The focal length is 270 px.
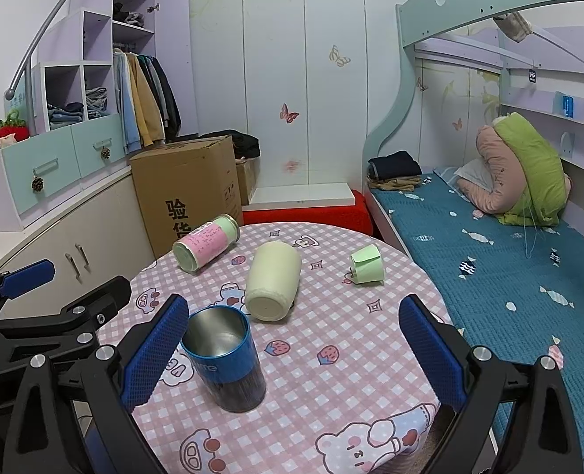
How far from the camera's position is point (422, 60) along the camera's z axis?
138.5 cm

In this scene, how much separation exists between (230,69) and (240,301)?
5.330ft

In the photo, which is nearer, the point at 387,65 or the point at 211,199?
the point at 211,199

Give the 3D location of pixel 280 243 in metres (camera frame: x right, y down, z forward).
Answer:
(-0.018, 0.010, 0.419)

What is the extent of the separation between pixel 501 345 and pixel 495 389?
0.759m

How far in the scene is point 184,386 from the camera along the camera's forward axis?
11.10 inches

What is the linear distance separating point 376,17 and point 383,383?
1.935m

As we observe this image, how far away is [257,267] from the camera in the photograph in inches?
15.27

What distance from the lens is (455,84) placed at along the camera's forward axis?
1434 millimetres

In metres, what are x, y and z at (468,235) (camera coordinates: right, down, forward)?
(0.810, 0.005, 1.056)

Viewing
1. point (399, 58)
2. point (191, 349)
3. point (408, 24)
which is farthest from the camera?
point (399, 58)

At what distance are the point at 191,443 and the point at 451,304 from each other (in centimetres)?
79.7

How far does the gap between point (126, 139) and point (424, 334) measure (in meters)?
1.475

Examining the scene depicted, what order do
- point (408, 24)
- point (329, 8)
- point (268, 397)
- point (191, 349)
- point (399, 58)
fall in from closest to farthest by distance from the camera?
point (191, 349)
point (268, 397)
point (408, 24)
point (329, 8)
point (399, 58)

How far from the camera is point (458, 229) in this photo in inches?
43.94

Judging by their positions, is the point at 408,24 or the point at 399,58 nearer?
the point at 408,24

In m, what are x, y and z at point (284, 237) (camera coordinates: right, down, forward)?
(-0.016, 0.001, 0.599)

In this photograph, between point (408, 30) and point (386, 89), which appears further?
point (386, 89)

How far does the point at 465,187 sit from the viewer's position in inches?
54.61

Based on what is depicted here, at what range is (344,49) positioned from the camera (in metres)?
1.407

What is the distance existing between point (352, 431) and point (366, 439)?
1.8cm

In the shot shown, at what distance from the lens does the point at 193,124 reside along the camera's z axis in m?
1.606

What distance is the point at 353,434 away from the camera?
22.0 centimetres
